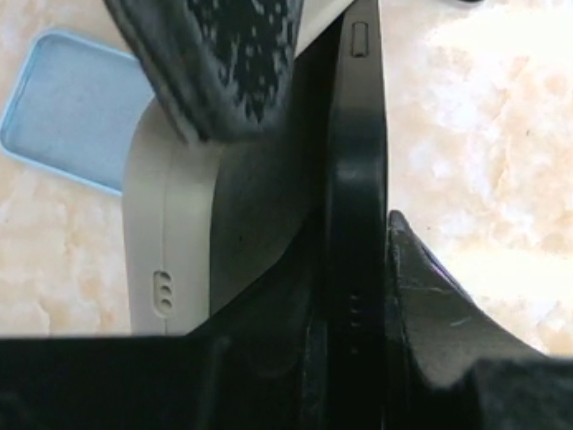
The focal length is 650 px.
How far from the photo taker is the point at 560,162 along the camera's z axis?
0.346m

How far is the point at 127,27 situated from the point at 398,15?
32.5 centimetres

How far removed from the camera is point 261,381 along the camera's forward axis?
1.86 inches

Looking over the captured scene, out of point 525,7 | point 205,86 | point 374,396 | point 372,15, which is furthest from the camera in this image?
point 525,7

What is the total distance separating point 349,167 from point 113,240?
31.0 centimetres

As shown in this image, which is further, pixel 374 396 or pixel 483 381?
pixel 374 396

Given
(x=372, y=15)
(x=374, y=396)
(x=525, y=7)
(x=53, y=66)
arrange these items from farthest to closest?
(x=53, y=66) → (x=525, y=7) → (x=372, y=15) → (x=374, y=396)

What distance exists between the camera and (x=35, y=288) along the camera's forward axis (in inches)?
14.78

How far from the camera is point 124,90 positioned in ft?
1.208

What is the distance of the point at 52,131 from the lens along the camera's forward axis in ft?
1.222

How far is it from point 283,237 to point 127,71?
0.281 metres

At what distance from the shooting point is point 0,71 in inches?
14.95

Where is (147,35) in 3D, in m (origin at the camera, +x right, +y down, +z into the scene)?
(-0.012, -0.016, 0.056)

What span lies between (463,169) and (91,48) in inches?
8.69

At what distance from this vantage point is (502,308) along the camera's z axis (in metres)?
0.349

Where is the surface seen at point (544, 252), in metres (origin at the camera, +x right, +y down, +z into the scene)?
(0.142, 0.021, 0.347)

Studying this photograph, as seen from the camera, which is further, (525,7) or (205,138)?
(525,7)

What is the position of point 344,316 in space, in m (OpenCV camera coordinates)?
(0.008, 0.013, 0.084)

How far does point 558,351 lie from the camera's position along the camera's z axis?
345mm

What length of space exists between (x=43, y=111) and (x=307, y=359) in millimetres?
334

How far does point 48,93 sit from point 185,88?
1.120 ft

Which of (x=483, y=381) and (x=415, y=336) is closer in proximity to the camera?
(x=483, y=381)

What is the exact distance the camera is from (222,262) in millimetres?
88
